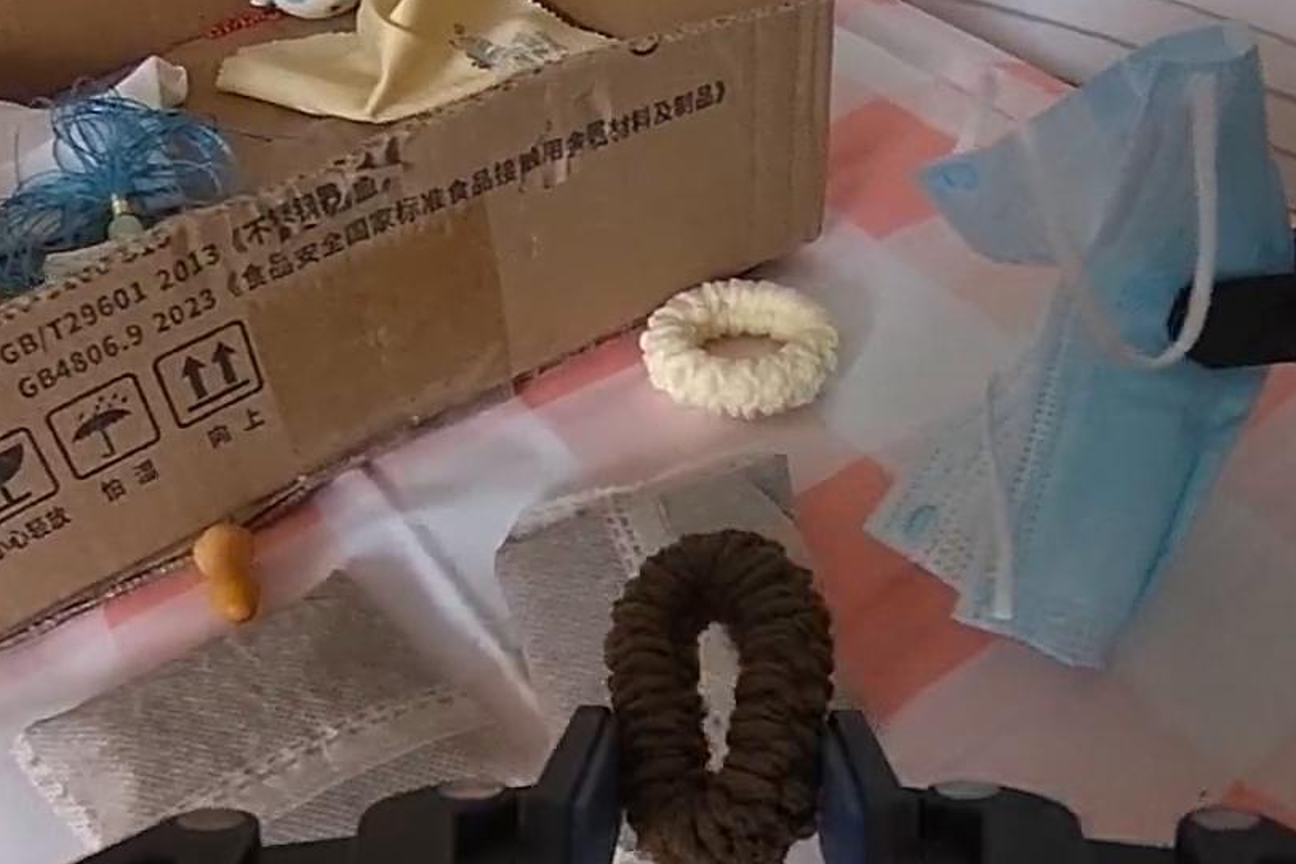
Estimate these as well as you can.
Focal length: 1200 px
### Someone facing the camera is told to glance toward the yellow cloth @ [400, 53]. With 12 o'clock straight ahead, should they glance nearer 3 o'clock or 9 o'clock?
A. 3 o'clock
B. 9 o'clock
A.

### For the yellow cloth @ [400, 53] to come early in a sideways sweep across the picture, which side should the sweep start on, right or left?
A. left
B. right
A.

